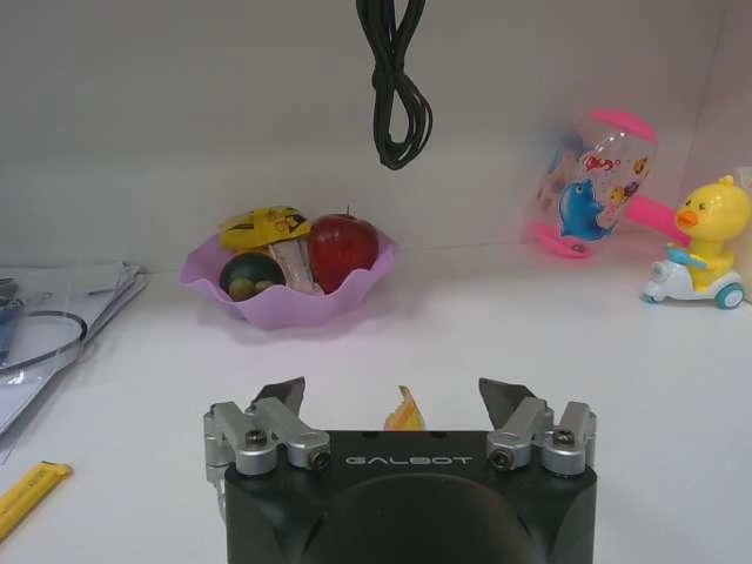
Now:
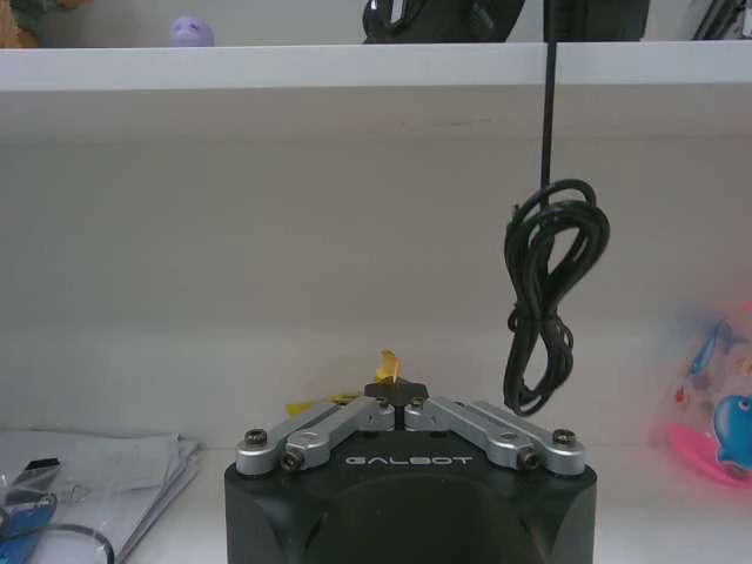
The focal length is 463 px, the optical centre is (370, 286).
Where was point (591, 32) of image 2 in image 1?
out of view
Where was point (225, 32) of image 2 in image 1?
out of view
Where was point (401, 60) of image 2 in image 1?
out of view
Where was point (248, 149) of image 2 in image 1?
out of view
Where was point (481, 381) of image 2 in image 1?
[383, 193]
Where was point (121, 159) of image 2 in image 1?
out of view
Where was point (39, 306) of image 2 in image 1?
out of view
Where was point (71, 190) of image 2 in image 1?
out of view
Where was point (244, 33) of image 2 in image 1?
out of view
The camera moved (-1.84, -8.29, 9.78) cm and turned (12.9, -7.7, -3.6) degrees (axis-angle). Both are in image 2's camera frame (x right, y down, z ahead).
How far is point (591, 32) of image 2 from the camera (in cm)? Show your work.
In image 1: out of view, so can't triangulate
Depth by eye ≈ 23.0 cm
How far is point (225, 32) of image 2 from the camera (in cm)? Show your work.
In image 1: out of view, so can't triangulate
Depth by eye ≈ 42.3 cm
